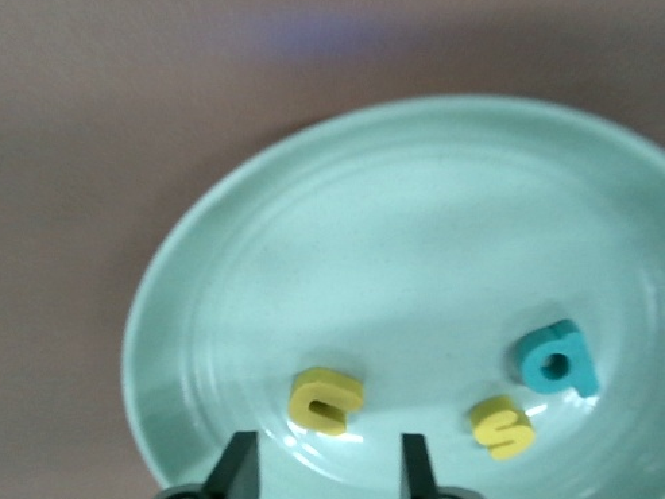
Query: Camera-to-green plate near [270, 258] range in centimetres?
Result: It's about 17 centimetres away.
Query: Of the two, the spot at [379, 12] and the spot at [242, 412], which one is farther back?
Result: The spot at [242, 412] is deeper.
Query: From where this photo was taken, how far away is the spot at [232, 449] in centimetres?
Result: Roughly 14 centimetres.
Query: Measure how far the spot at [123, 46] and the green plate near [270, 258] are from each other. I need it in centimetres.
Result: 7 centimetres or so.
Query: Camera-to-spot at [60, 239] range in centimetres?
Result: Close to 17 centimetres.
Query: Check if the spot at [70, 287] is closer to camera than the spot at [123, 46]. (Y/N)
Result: N.
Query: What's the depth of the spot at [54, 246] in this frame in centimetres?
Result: Depth: 17 centimetres.
